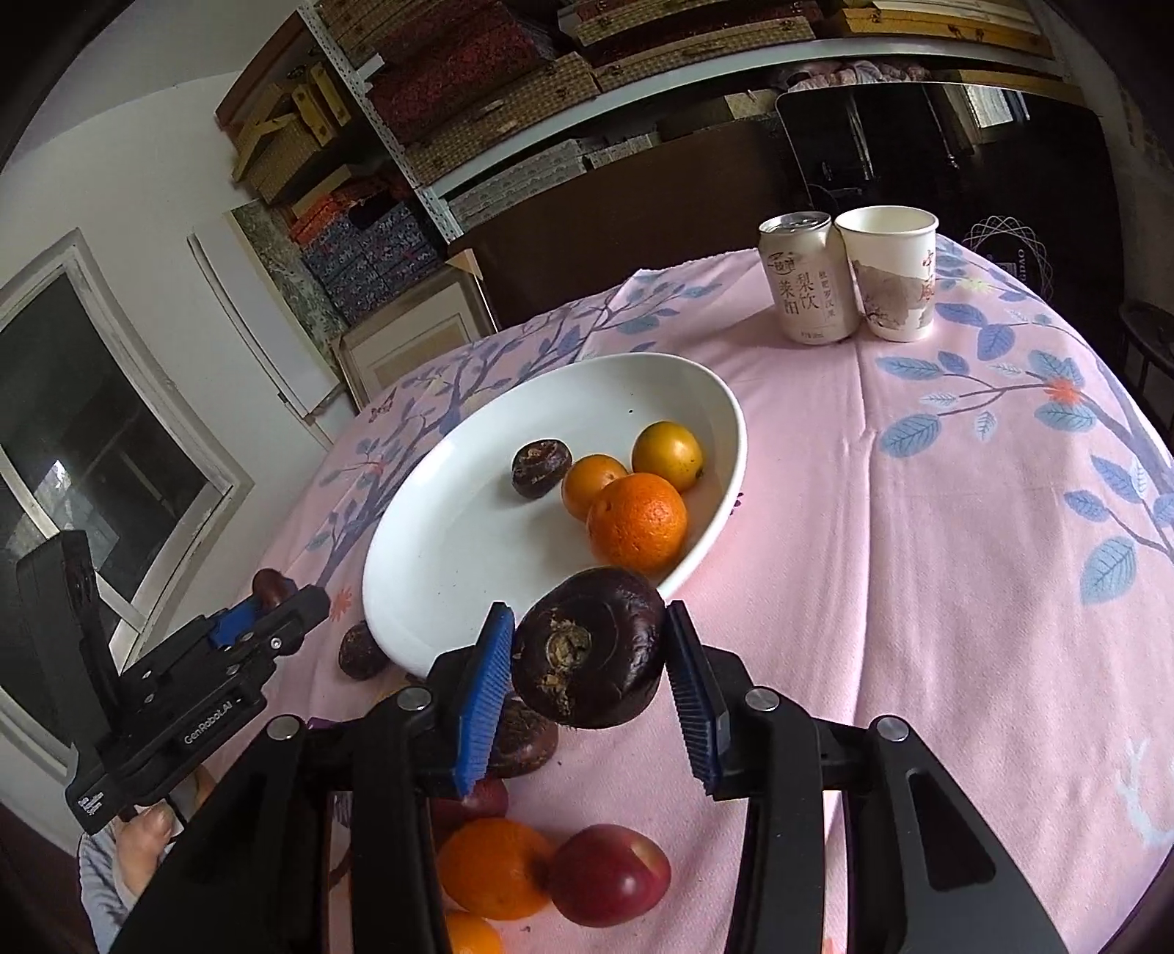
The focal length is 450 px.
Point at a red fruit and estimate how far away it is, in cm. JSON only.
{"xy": [609, 875], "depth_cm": 10.1}
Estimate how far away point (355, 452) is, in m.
0.56
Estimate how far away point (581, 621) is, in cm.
10.9
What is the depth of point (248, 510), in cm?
109.6
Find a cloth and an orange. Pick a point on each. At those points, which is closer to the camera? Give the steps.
Cloth: at (943, 544), depth ≈ 14.9 cm
Orange: at (637, 521), depth ≈ 18.9 cm
Comparison: 14.9 < 18.9
Closer: cloth
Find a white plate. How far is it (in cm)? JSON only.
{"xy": [458, 541], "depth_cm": 29.9}
